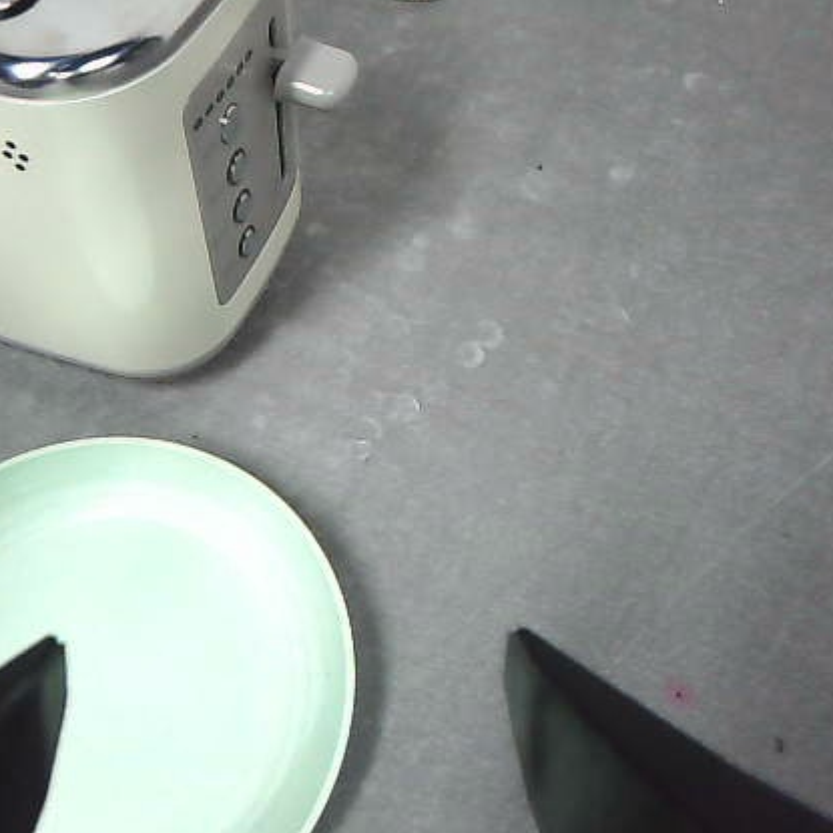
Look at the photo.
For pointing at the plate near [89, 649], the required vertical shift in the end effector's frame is down.
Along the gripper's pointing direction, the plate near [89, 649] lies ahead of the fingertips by 20.8 cm.
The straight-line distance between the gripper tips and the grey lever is 28.3 cm.
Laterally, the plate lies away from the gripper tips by 8.0 cm left.
